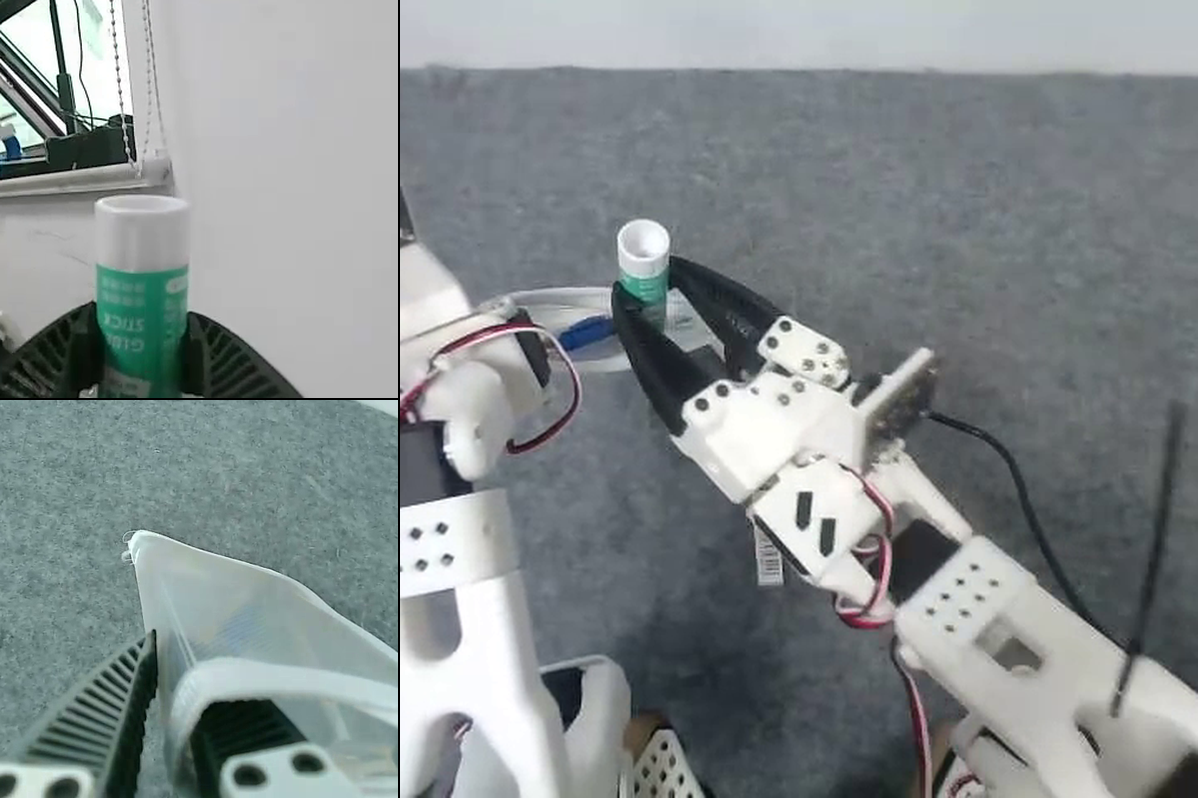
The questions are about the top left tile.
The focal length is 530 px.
In terms of depth, which comes first from the camera: the point at [22, 248] or the point at [214, 339]? Reply in plain English.

The point at [214, 339], I think.

Depth estimate for the glue stick near [140, 330], please. Use meters. Reply in plain English.

I'd say 0.113 metres.

I want to know how far the point at [336, 150] is from the camera. Use meters. Reply in plain English.

0.494 metres from the camera.

Tell me the distance from the camera to the point at [363, 19]. Use meters. Reply in plain English.

0.462 metres.

Is the distance from the camera to the point at [375, 3] smaller than the distance from the camera to the point at [267, 175]? True or false?

True.

Now find how far the point at [267, 175] is from the glue stick near [140, 330]. Use meters. Reply in plain English.

Best guess: 0.454 metres.

What's the depth to the point at [201, 185]? Use meters. Reply in plain English.

Its depth is about 0.632 metres.

how far between the point at [22, 248] and the point at [214, 339]
Use meters. Reply in plain English.

They're about 0.938 metres apart.

